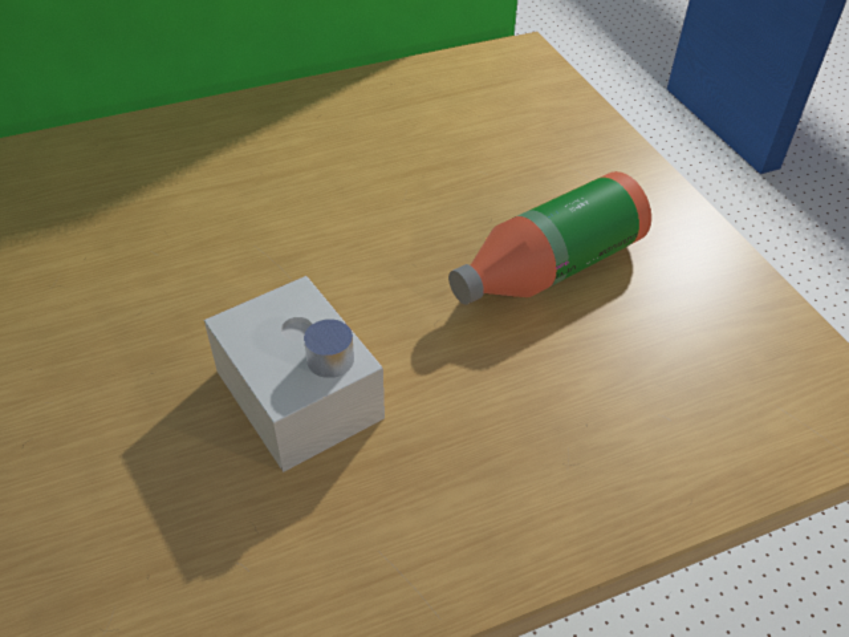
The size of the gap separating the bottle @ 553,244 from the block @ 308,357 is 11 cm.
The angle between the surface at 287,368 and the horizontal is 0 deg.
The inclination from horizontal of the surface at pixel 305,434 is 90 deg.
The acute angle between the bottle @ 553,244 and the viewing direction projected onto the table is 54 deg.
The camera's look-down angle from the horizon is 47 deg.
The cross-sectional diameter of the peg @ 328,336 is 3 cm.
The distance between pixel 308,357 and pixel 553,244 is 23 cm.
